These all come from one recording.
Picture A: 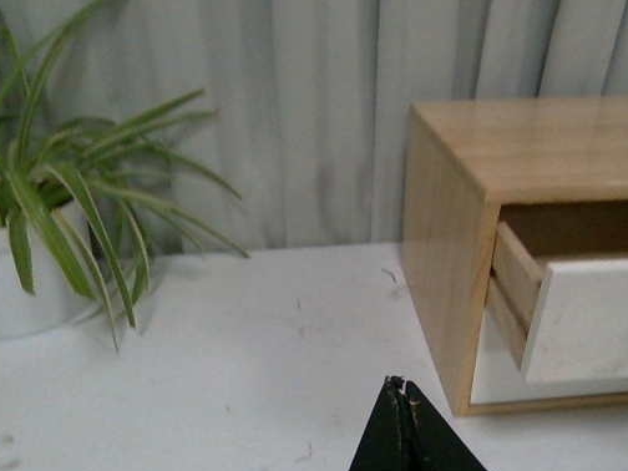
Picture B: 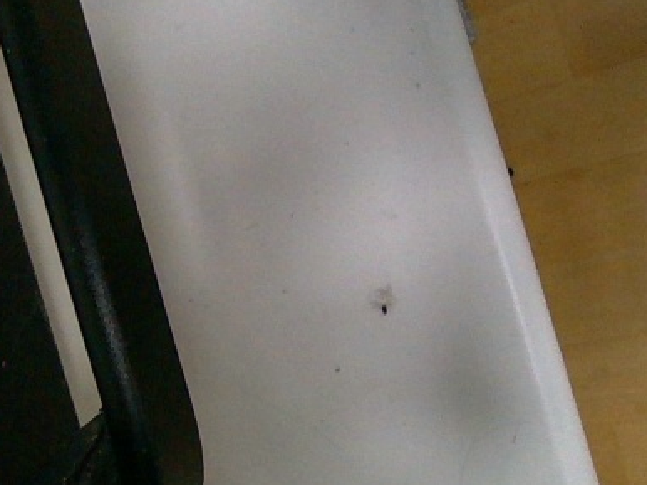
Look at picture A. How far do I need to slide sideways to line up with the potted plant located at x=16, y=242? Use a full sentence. Measured sideways from the fingers, the position of the potted plant located at x=16, y=242 is 256 mm left.
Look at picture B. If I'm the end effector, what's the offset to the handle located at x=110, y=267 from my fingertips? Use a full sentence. Measured from the fingertips in the gripper frame, the handle located at x=110, y=267 lies 37 mm left, 24 mm up and 1 mm back.
